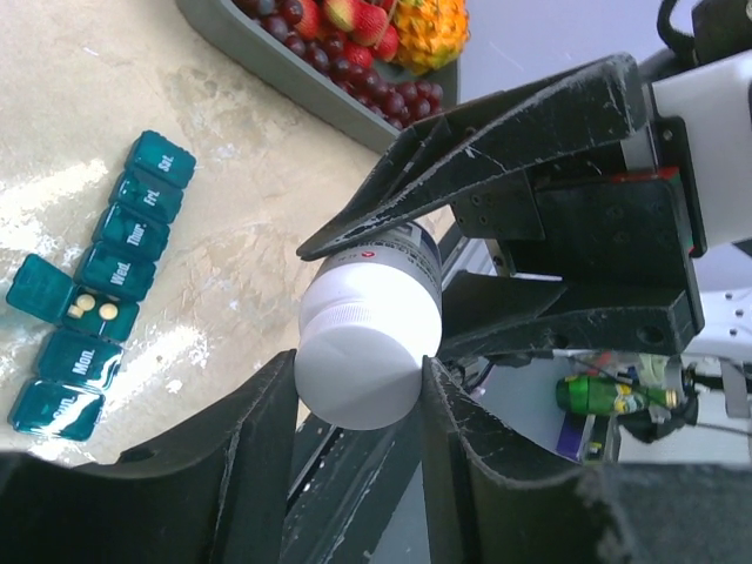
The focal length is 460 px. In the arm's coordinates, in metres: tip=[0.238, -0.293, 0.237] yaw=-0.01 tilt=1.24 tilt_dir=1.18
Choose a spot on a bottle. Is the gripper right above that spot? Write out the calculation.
Bottle: at (371, 300)
Where the gripper would land: (112, 376)
Gap right in the image ≈ -0.008 m, after correcting for the viewing angle (in raw pixels, the point is right of the landing spot)
Gap up in the image ≈ 0.017 m
Image right, in the arm's axes = (cos(yaw), sin(yaw)) = (cos(-0.01), sin(-0.01)) = (1.000, -0.010)
Image up, in the arm's axes = (-sin(yaw), cos(yaw)) = (0.010, 1.000)
Move = gap right × image right + gap up × image up = -0.008 × (1.000, -0.010) + 0.017 × (0.010, 1.000) = (-0.008, 0.017) m
Goal = tip + move = (0.238, -0.293) + (-0.008, 0.017) = (0.230, -0.276) m
Length of the move = √((-0.008)² + 0.017²) = 0.019 m
Lined up (within 0.02 m)? 0.019 < 0.02, so yes
